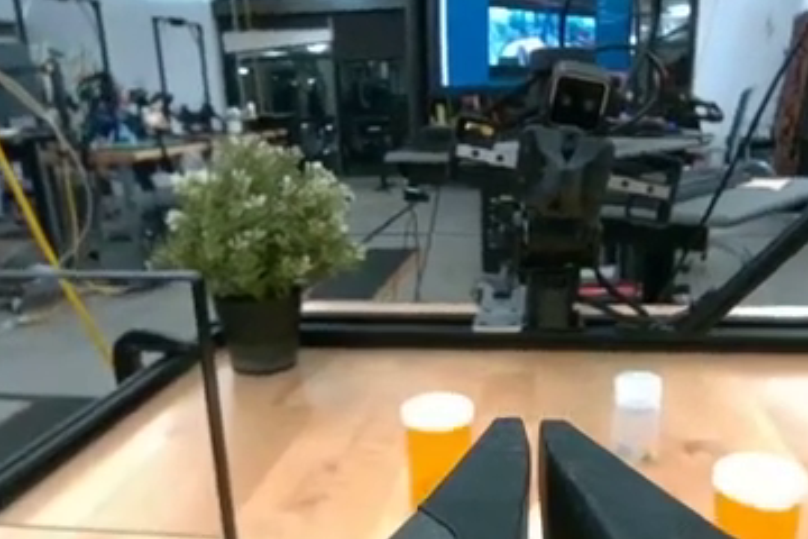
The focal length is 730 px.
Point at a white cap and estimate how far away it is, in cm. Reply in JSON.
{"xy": [764, 481], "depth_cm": 36.1}
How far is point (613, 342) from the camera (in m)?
0.751
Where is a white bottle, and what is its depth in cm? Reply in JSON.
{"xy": [636, 385], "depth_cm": 50.8}
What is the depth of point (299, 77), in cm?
474.8
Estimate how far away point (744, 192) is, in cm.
139.1
